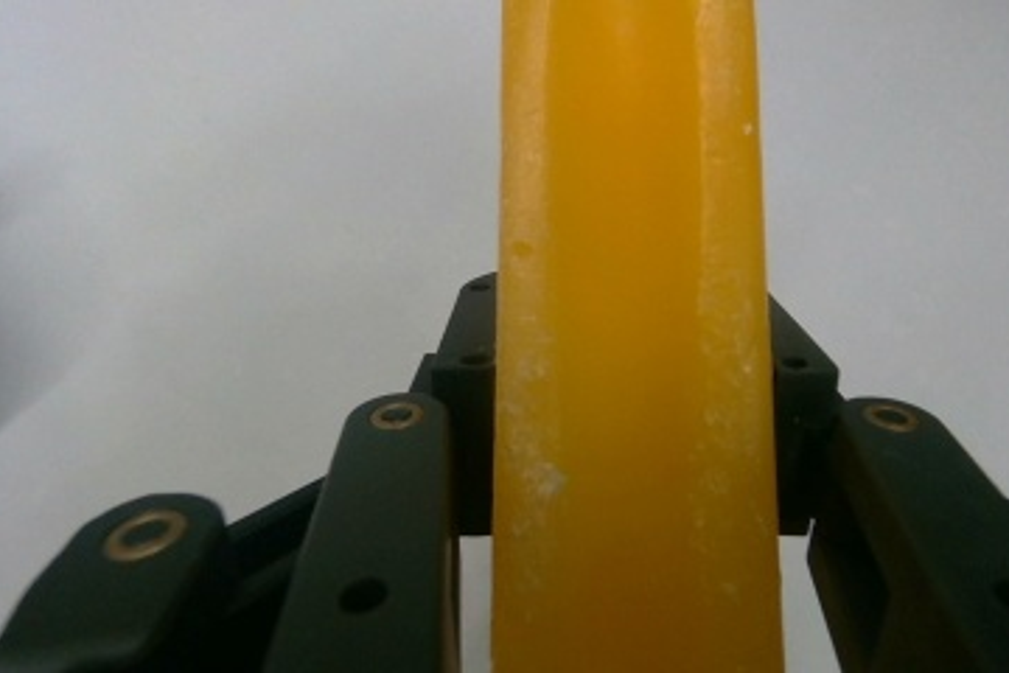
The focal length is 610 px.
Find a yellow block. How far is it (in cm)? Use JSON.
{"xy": [637, 562], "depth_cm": 6.9}
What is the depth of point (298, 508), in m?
0.073
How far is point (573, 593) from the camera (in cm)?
6.8
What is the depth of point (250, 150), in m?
0.202
